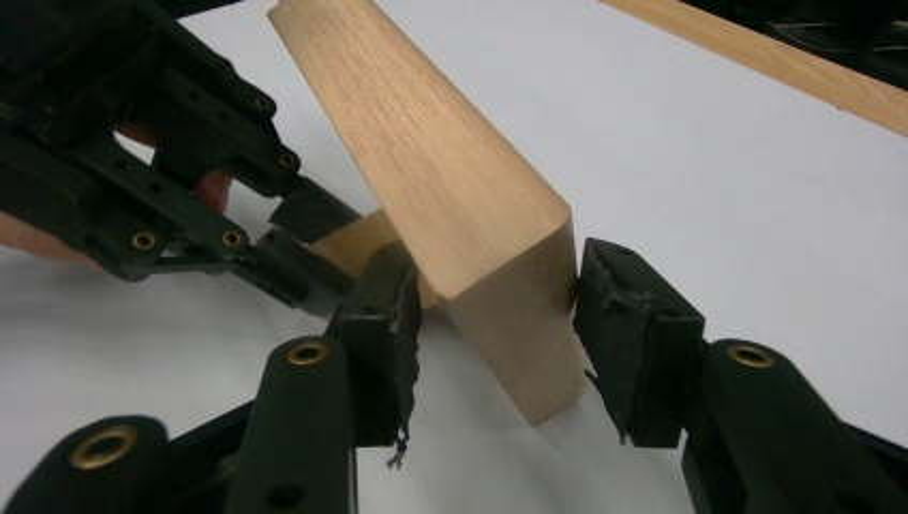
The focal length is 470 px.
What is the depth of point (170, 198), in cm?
13.5
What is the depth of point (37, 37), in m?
0.12
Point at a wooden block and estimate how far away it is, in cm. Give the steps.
Pixel: (478, 213)
Edges: (393, 224), (511, 147)
Span in pixels = √((511 - 393)² + (224 - 147)²) = 141 px
True span ≈ 2.7 cm
Depth = focal length × true span / span in pixels = 470 × 2.7 / 141 = 9.0 cm
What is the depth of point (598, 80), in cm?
32.2
